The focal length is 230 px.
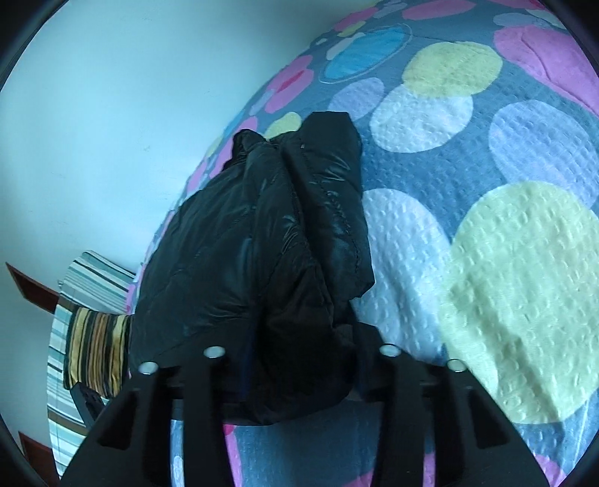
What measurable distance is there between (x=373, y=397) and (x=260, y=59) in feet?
2.235

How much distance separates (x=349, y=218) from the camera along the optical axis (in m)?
0.128

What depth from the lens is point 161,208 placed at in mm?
773

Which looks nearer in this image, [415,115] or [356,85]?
[415,115]

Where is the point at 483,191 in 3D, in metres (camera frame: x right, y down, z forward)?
(0.089, -0.030, 0.086)

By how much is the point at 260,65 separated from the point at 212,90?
0.147 m

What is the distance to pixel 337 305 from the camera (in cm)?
10.9

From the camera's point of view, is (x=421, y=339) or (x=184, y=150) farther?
(x=184, y=150)

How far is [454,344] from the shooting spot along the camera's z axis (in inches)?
2.93

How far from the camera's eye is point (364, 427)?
0.087m

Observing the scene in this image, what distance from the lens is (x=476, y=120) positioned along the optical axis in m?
0.094

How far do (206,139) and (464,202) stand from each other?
70.9 cm

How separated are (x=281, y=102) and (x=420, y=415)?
1.384ft

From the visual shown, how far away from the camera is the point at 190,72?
0.426m

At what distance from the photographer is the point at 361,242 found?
0.399 feet

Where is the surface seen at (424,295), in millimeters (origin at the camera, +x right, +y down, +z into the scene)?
(56, 21, 94)

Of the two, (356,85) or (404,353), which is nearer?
(404,353)
